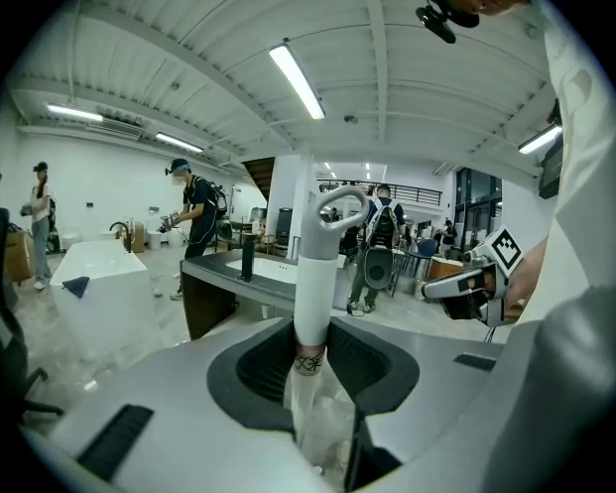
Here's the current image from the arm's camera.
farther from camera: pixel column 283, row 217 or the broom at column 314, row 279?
pixel column 283, row 217
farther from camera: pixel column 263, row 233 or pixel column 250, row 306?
pixel column 263, row 233
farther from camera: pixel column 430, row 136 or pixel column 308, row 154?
pixel column 308, row 154
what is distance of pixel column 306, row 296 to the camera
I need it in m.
0.09
